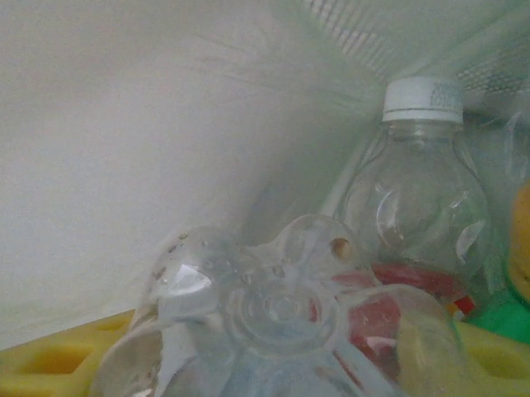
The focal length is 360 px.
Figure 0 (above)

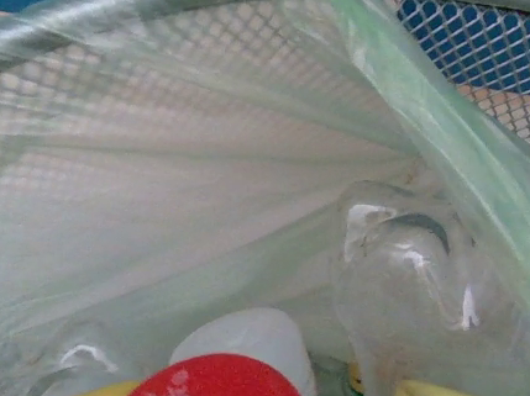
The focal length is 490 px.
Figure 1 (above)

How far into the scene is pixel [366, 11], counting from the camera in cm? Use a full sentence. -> The camera sees pixel [366, 11] at a depth of 10.1 cm.
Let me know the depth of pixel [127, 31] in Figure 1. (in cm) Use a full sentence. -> Judging by eye, pixel [127, 31] in Figure 1 is 9.7 cm from the camera.
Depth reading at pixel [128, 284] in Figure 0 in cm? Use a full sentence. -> The distance from the camera to pixel [128, 284] in Figure 0 is 28.2 cm.
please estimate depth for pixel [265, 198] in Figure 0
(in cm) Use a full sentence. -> The distance between the lens and pixel [265, 198] in Figure 0 is 23.7 cm.
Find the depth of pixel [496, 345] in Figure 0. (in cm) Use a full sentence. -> Seen from the camera, pixel [496, 345] in Figure 0 lies at a depth of 7.1 cm.
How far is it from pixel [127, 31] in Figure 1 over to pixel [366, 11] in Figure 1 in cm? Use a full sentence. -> As the crow flies, pixel [127, 31] in Figure 1 to pixel [366, 11] in Figure 1 is 4.8 cm.
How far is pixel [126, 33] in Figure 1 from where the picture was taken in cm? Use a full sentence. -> Pixel [126, 33] in Figure 1 has a depth from the camera of 9.7 cm.
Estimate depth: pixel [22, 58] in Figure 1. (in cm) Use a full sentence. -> Measured from the camera, pixel [22, 58] in Figure 1 is 9.3 cm away.
